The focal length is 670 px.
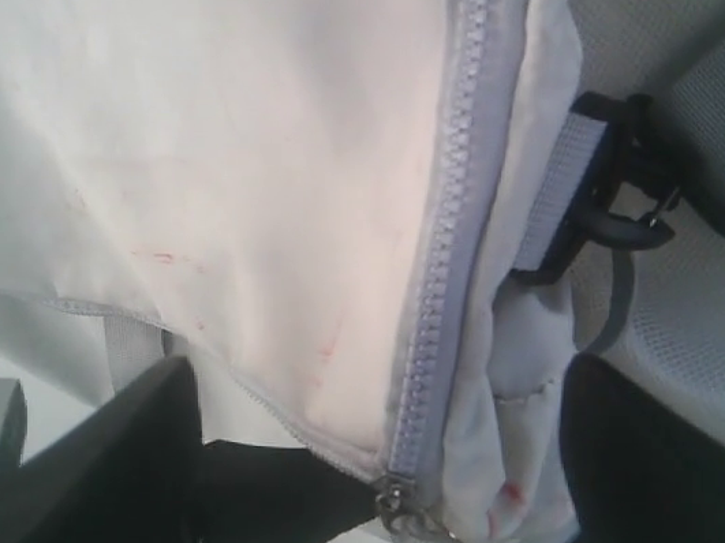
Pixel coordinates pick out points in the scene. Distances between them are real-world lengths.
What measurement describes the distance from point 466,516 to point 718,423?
0.108 metres

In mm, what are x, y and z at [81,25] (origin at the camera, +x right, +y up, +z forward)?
(-88, 77, 210)

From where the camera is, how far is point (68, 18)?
0.213 m

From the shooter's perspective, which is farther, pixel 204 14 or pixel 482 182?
pixel 204 14

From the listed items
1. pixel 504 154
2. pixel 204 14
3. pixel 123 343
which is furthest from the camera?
pixel 123 343

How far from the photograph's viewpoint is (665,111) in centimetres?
18.2

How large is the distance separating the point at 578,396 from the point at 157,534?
0.070 m

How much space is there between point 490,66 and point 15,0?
0.188 metres

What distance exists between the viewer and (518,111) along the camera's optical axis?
11.8 centimetres

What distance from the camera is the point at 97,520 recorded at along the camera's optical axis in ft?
0.277

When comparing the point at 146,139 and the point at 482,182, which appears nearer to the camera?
the point at 482,182

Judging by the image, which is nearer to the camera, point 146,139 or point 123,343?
point 146,139

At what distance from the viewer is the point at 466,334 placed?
0.436 ft

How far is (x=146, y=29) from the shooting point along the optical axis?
188 millimetres

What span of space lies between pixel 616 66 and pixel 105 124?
16.0 centimetres

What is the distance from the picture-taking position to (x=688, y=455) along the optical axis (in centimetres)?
8.6

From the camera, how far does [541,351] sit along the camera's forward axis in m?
0.149

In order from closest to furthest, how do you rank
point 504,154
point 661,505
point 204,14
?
point 661,505 → point 504,154 → point 204,14

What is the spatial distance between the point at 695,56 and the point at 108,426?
171 mm

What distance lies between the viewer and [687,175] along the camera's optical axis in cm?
18.0

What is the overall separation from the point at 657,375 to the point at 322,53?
0.467ft

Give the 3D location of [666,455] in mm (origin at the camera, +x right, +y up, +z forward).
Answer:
(38, -23, 86)

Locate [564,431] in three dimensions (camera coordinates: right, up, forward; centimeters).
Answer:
(3.6, -2.8, 12.1)
